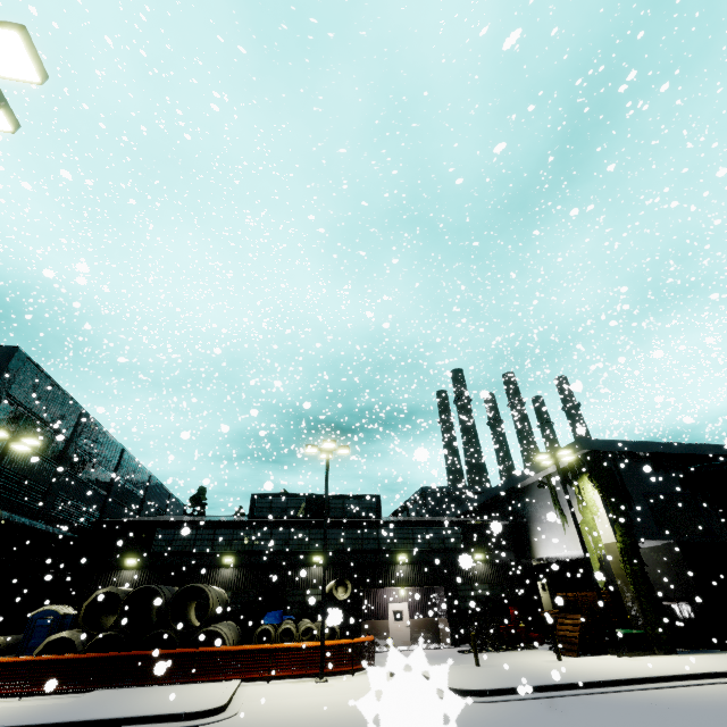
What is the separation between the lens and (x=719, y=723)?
916cm

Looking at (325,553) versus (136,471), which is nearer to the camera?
(325,553)

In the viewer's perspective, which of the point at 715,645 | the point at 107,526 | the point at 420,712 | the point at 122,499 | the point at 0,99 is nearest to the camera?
the point at 420,712

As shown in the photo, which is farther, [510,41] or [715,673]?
[715,673]

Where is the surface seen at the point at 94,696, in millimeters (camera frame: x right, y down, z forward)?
(-9544, 11845, 12914)

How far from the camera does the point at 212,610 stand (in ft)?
57.5

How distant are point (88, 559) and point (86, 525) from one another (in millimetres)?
6505

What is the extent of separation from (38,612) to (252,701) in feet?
46.9

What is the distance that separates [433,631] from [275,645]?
50.4ft

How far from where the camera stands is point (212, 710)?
35.9 ft

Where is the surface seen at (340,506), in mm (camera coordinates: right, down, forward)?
(-1969, 12054, 30734)

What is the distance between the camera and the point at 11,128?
251 inches

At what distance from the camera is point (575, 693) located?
12.1 m

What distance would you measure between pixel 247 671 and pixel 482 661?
11.6 m

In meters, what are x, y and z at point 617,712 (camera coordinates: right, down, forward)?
(7.13, 9.81, 10.21)

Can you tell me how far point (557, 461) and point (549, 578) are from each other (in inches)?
632

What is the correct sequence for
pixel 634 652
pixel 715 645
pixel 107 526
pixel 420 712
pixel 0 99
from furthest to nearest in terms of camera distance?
1. pixel 107 526
2. pixel 715 645
3. pixel 634 652
4. pixel 0 99
5. pixel 420 712

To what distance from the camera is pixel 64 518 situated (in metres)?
25.6

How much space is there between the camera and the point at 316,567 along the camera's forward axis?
2523 centimetres

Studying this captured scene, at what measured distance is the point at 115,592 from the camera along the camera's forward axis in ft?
59.8

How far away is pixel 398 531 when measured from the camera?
27578mm

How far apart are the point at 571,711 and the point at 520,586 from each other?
18421mm

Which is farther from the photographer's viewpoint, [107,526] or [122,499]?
[122,499]
